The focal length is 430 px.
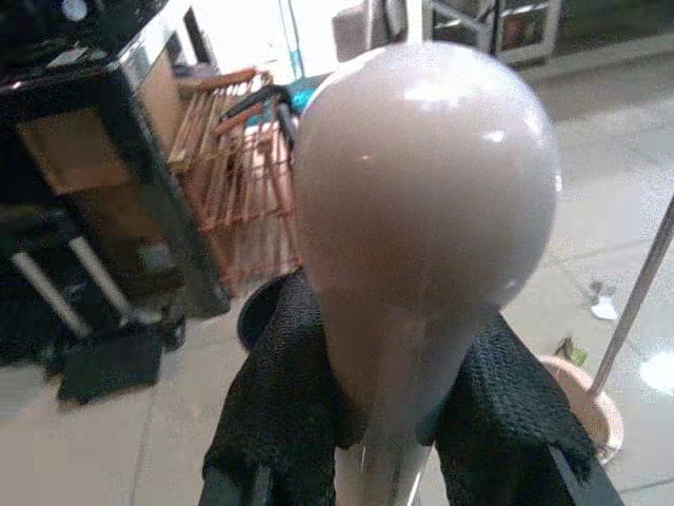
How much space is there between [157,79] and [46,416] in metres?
0.861

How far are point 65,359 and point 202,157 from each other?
618 mm

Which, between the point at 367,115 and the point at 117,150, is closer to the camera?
the point at 367,115

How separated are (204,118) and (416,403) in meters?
1.195

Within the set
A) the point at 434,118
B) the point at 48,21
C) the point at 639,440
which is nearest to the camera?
the point at 434,118

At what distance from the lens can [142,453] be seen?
91.5 cm

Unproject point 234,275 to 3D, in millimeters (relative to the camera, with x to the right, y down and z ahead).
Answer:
(-294, 61, 1191)

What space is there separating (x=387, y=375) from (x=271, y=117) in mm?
1083

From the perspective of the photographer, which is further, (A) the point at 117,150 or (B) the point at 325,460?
(A) the point at 117,150

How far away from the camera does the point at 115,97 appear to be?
82.4 centimetres

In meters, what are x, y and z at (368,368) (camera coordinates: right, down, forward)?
(0.004, 0.015, 0.058)

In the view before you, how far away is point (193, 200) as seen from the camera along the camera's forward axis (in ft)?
3.334

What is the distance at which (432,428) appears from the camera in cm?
6.9

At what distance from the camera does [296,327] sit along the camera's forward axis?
68 millimetres

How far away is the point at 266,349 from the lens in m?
0.066

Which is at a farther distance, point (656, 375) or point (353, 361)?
point (656, 375)

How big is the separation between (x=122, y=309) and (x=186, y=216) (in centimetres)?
28.8

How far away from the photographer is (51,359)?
42.09 inches

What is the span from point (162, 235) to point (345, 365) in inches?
41.25

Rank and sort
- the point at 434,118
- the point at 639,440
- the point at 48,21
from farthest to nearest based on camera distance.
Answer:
the point at 48,21 > the point at 639,440 > the point at 434,118

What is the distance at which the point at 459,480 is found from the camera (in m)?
0.065

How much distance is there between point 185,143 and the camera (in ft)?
3.336

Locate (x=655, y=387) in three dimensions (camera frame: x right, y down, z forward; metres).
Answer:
(0.630, 0.268, 0.864)
